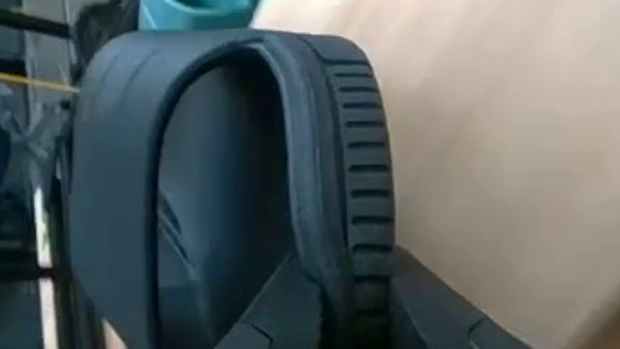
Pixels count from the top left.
Prompt: What is the distance between the camera and the surface at (235, 301)?
Response: 5.9 inches or so.

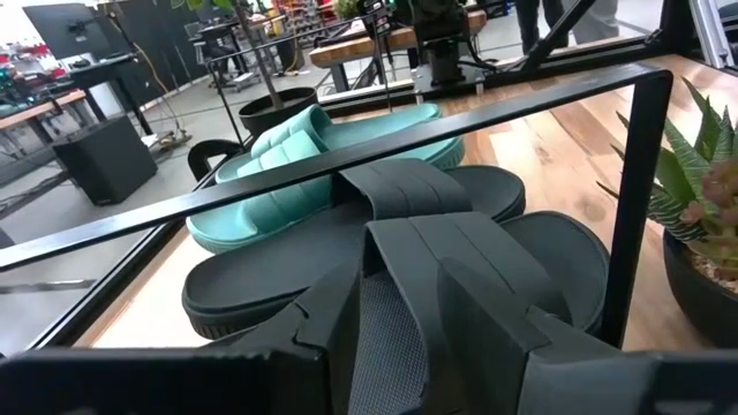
Prompt: What is the distance between the camera and the surface at (196, 280)?
Response: 9.6 inches or so.

